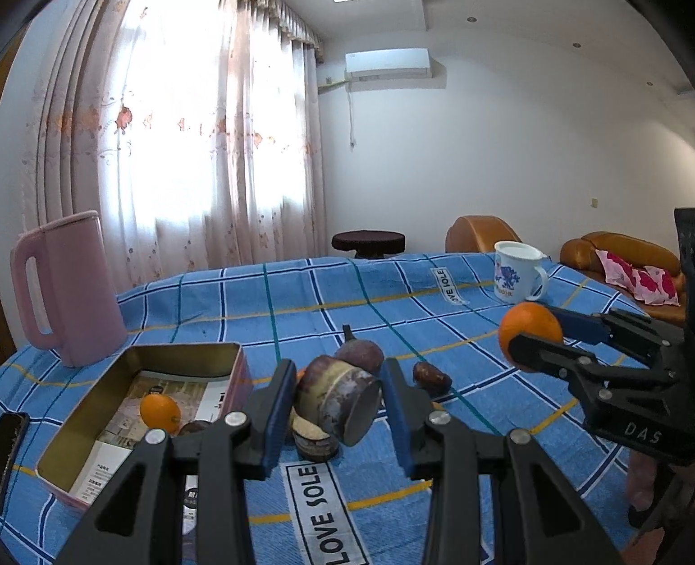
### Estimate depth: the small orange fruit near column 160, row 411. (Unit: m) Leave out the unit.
0.17

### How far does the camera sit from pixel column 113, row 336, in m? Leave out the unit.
0.30

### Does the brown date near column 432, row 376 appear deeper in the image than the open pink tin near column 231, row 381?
Yep

